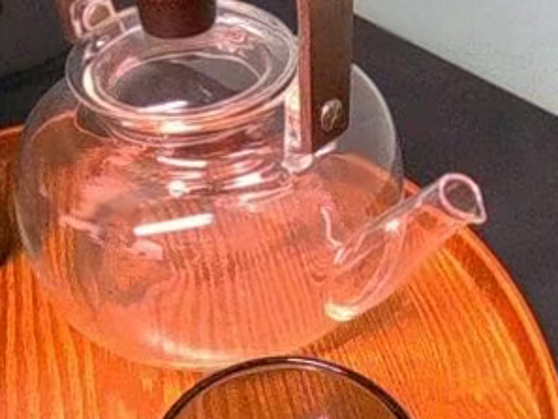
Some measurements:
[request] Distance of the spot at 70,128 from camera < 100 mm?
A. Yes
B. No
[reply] B
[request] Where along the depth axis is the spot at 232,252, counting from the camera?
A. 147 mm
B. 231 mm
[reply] B
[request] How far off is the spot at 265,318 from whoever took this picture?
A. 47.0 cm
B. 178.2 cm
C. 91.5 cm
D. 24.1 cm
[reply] D
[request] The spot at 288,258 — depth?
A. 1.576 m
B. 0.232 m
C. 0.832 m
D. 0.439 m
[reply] B
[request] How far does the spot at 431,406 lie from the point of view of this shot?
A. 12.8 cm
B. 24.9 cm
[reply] B
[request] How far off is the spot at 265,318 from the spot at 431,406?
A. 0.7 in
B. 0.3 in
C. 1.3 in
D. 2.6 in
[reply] D
